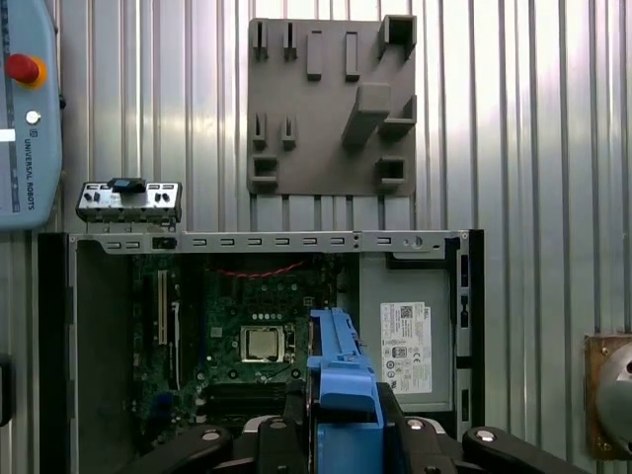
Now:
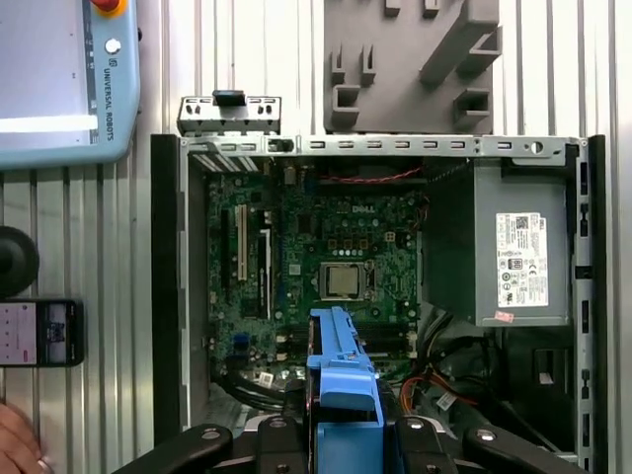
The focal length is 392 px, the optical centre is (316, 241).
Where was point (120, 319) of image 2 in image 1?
hidden
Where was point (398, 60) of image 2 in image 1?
[320, 124]
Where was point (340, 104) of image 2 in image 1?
[257, 172]
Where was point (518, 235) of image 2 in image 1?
[403, 324]
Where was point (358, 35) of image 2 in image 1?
[281, 99]
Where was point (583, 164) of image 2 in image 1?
[464, 256]
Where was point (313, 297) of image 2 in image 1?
[234, 359]
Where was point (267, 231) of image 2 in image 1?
[176, 304]
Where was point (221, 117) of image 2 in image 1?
[120, 204]
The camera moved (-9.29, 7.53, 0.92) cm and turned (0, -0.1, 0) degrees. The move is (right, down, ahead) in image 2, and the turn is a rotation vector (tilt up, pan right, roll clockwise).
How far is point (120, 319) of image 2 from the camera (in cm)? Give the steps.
Same point in image 1: hidden, so can't triangulate
Depth by eye ≈ 46.6 cm
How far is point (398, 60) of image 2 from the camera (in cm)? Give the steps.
Same point in image 1: (320, 124)
Lens distortion: small
Without the rotation = (320, 124) rotated by (0, 0.1, 0) degrees = (321, 124)
Parallax in x = 321 - 398 = -77 px
Pixels from centre = 321 - 316 = 5 px
Depth = (focal length · move right - pixels from centre · move ahead) / parallax = (392 · (-9.29) - 5 · 0.92) / (-77) = (-3641.68 - 4.6) / (-77) = -3646.28 / (-77) = 47.4 cm
